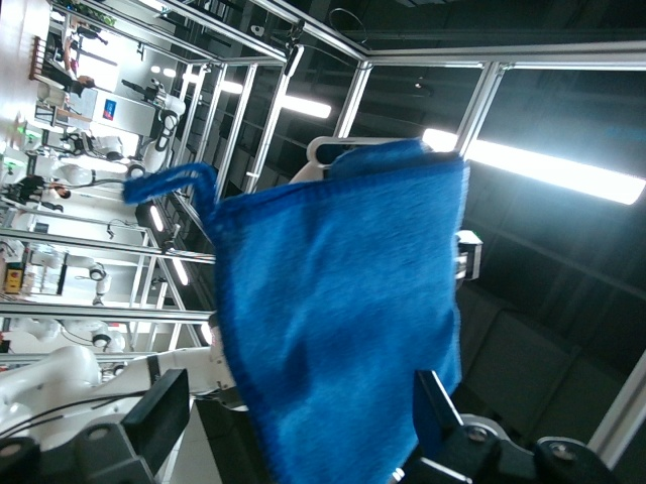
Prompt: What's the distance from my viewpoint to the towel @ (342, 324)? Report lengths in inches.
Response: 7 in.

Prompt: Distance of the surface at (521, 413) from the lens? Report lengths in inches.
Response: 81 in.

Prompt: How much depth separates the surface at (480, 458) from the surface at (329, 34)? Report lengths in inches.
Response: 48 in.

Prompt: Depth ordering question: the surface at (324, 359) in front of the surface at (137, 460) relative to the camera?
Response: No.

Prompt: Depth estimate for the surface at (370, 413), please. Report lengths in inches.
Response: 7 in.

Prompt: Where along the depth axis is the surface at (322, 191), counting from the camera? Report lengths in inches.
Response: 6 in.

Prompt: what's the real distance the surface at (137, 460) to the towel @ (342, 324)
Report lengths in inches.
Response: 4 in.

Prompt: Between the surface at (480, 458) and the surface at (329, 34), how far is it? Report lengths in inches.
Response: 57 in.

